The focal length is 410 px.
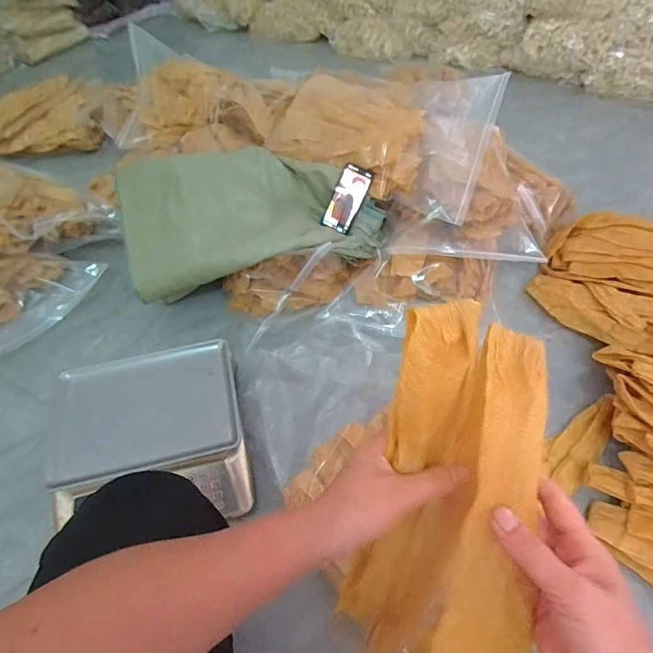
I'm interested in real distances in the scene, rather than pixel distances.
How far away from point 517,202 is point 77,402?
1050 millimetres

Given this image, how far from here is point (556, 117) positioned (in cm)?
159.7

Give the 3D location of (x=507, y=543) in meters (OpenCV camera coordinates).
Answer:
(0.117, 0.141, 0.268)

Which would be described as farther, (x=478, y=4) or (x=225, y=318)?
(x=478, y=4)

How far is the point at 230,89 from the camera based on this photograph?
1250mm

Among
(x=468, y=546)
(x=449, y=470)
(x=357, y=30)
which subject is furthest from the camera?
(x=357, y=30)

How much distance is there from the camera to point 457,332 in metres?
0.29

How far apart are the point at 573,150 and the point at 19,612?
6.045 ft

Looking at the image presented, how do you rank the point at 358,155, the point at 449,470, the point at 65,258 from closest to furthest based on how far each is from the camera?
the point at 449,470 → the point at 358,155 → the point at 65,258

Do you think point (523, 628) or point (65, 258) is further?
point (65, 258)

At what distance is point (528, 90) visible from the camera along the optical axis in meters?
1.75

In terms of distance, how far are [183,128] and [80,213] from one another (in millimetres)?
425

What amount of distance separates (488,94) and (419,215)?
33.2 cm

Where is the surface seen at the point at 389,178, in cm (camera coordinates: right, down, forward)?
(14.8, -35.0, 97.5)

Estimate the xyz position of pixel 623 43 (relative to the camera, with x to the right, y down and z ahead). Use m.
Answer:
(1.117, -1.065, 1.559)

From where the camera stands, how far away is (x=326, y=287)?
1015 mm

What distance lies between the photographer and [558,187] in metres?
1.09

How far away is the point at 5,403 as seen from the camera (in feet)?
3.10

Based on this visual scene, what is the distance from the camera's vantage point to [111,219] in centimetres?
112.7

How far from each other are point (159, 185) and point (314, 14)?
156.5cm

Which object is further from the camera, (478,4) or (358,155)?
(478,4)

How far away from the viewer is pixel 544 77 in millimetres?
1757

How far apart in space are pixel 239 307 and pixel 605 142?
4.856 ft
